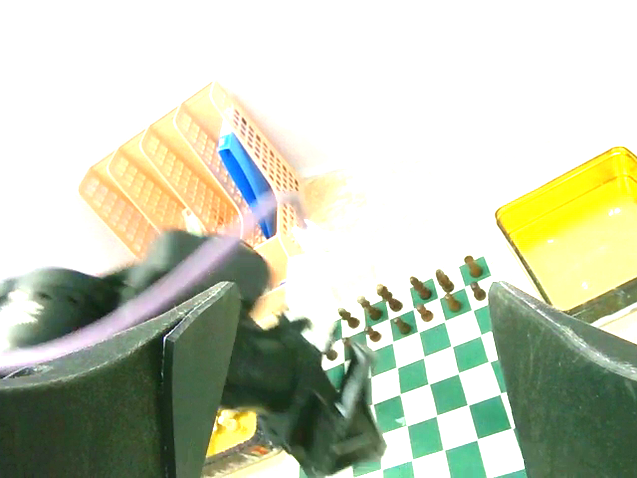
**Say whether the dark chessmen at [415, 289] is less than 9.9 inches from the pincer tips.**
no

